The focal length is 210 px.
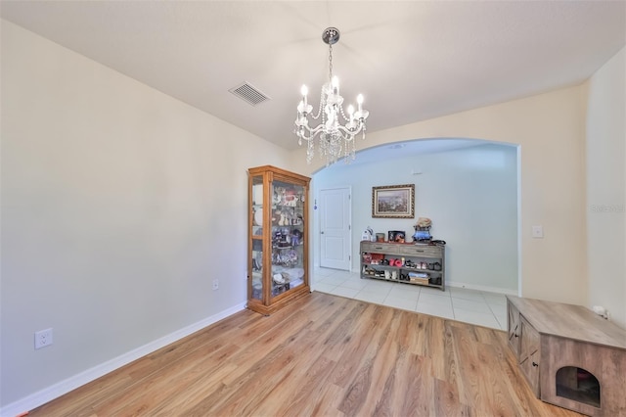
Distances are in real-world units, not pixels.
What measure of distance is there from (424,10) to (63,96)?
8.43 feet

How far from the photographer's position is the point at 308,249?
348cm

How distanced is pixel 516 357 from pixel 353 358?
141 cm

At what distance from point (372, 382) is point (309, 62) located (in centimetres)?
258

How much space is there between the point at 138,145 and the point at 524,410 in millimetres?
3575

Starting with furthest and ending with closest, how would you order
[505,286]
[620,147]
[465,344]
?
[505,286]
[465,344]
[620,147]

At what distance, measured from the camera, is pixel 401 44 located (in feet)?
4.93

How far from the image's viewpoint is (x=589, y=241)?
6.01 ft

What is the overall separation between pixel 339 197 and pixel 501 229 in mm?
3011

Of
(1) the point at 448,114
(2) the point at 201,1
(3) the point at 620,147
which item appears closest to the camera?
(2) the point at 201,1

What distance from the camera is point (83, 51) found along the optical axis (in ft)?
5.16

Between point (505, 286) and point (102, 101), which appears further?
point (505, 286)

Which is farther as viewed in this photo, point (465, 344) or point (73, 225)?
point (465, 344)

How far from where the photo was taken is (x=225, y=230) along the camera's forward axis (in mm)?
2676

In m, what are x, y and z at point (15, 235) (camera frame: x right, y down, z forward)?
(-1.93, 0.17, 1.34)

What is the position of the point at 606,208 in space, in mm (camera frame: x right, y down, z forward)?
(2328, -4, 1639)

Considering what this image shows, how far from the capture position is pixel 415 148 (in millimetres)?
3725

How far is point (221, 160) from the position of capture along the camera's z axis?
2639mm

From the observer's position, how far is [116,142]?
178 centimetres

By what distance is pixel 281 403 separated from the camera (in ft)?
4.62

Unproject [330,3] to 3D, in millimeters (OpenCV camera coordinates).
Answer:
(101, -1215, 1227)

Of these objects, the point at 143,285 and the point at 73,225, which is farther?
the point at 143,285

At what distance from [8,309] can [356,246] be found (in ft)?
14.9
